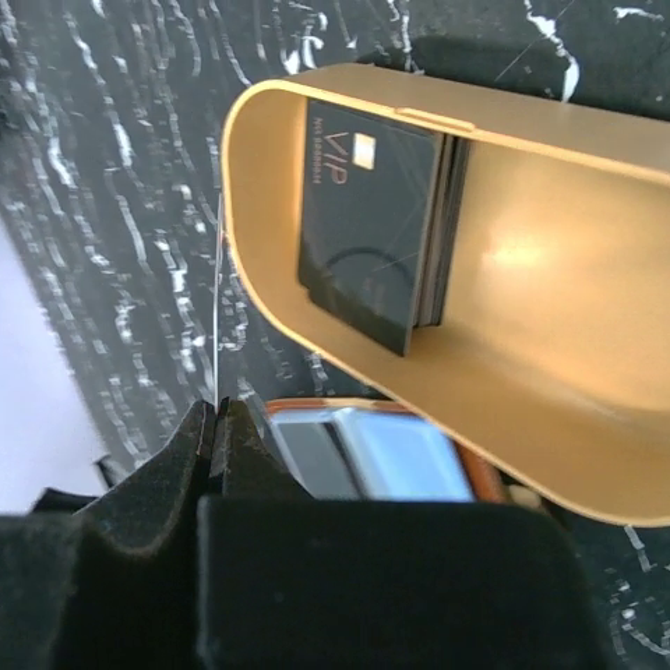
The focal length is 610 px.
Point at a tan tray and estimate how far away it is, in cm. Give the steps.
Position in the image: (616, 362)
Edge pixels: (488, 457), (556, 102)
Apparent size = sqrt((556 - 488)^2 + (457 - 102)^2) = 361 px
Physical size ≈ 10.8 cm
Depth = focal length * physical size / apparent size = 610 * 10.8 / 361 = 18.2 cm
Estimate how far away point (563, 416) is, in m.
0.203
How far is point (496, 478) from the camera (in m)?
0.250
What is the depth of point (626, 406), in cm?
19.4
